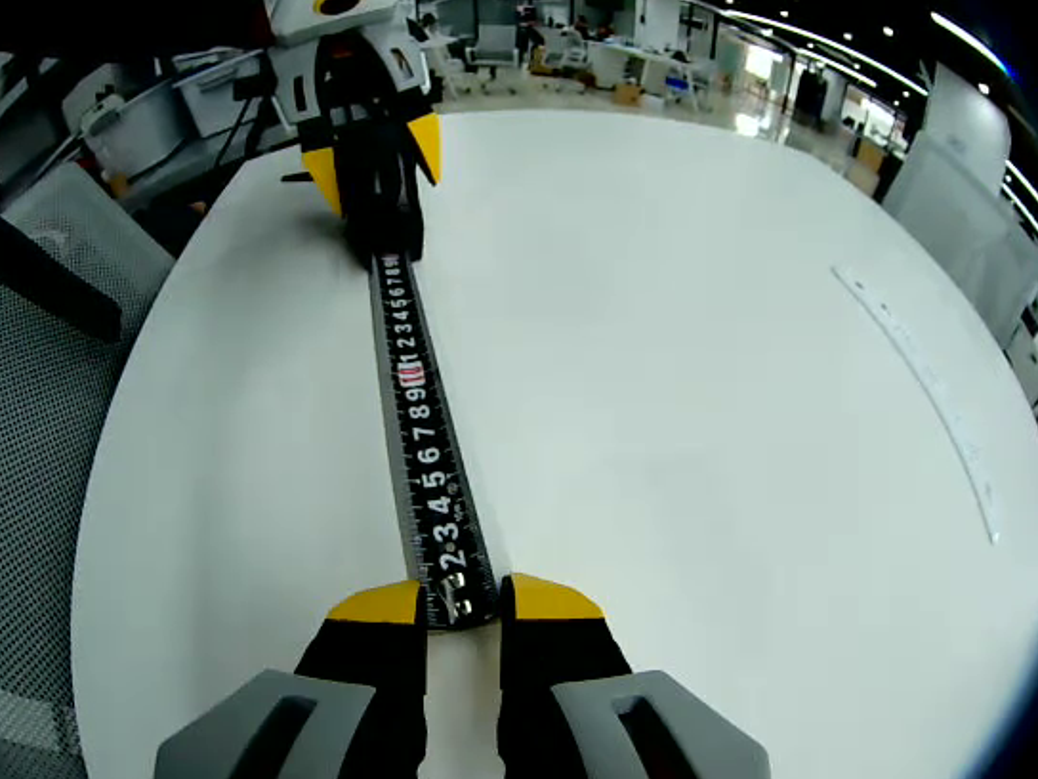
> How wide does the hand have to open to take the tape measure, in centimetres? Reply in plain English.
I'd say 2.5 cm.
